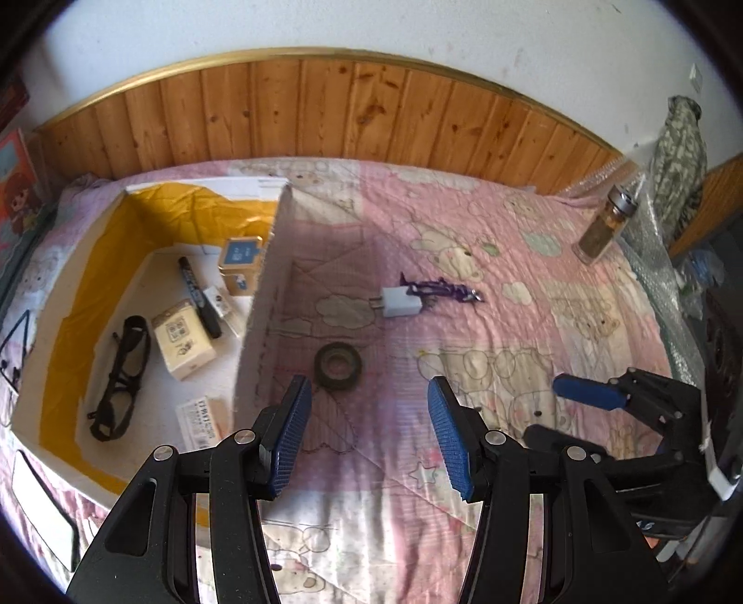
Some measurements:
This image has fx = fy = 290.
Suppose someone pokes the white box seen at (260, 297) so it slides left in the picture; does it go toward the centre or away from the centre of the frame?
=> away from the centre
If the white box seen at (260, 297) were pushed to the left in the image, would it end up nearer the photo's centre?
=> no
